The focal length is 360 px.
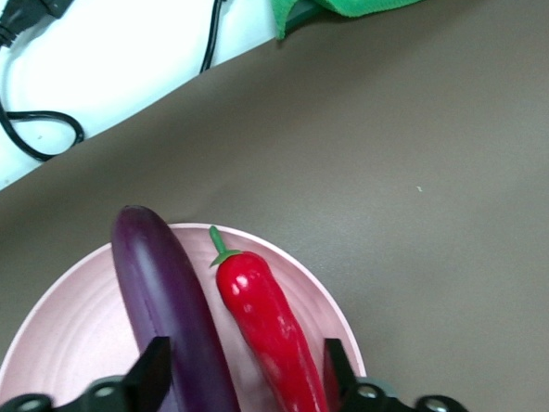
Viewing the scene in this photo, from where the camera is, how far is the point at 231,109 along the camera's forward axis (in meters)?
0.257

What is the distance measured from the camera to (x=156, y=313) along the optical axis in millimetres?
158

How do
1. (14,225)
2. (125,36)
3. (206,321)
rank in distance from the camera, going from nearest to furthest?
(206,321) < (14,225) < (125,36)

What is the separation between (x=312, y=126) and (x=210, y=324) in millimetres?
152

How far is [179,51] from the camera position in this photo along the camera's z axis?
27.0cm

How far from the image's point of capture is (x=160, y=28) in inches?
10.85

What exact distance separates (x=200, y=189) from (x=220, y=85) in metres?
0.080

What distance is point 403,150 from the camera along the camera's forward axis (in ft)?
0.819

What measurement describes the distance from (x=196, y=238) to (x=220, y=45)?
153 millimetres

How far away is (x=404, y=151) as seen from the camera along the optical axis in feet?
0.818

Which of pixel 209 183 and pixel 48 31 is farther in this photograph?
pixel 48 31

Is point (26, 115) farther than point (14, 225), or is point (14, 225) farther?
point (26, 115)

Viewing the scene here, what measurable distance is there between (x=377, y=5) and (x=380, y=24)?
14 millimetres

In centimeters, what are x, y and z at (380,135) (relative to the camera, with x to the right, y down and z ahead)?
(7.4, -4.9, 25.2)

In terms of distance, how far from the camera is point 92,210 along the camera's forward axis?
23.6cm

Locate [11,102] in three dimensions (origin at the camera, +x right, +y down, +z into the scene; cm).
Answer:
(-19.1, -7.5, 25.9)

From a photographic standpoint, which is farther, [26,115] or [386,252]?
[26,115]

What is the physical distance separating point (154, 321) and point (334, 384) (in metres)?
0.082

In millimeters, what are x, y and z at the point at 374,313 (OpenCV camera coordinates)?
(61, 66, 219)

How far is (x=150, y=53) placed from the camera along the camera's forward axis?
0.886ft

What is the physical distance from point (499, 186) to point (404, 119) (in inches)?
3.07

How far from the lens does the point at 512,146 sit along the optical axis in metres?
0.251

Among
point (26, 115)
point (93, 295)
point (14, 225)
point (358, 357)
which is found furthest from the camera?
point (26, 115)
